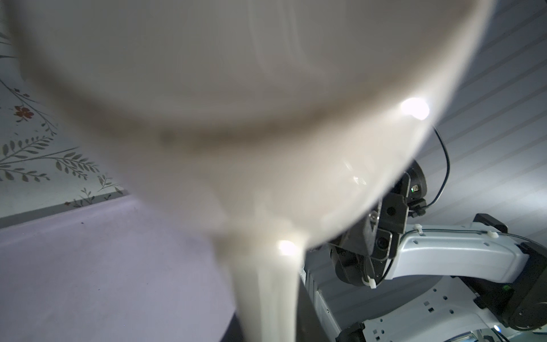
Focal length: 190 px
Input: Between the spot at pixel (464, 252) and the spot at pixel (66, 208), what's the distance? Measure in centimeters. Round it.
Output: About 45 centimeters
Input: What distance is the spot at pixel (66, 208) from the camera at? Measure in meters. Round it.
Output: About 0.19 meters
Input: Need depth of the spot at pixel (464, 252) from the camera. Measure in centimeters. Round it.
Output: About 24 centimeters
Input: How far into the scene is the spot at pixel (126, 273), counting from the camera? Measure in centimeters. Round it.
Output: About 20 centimeters
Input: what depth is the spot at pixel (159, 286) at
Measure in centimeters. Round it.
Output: About 22 centimeters
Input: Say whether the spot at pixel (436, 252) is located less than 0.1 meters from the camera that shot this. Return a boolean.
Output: False
